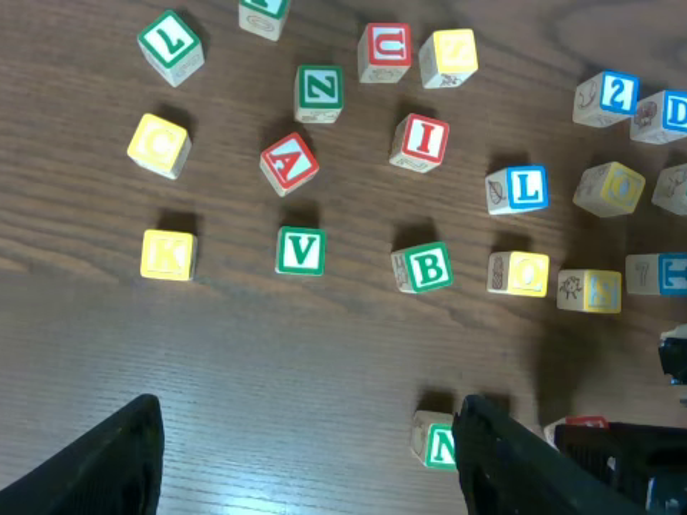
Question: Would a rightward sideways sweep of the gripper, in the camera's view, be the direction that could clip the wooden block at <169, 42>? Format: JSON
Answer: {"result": "no"}

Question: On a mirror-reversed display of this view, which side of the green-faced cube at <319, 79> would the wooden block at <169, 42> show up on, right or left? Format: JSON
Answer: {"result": "right"}

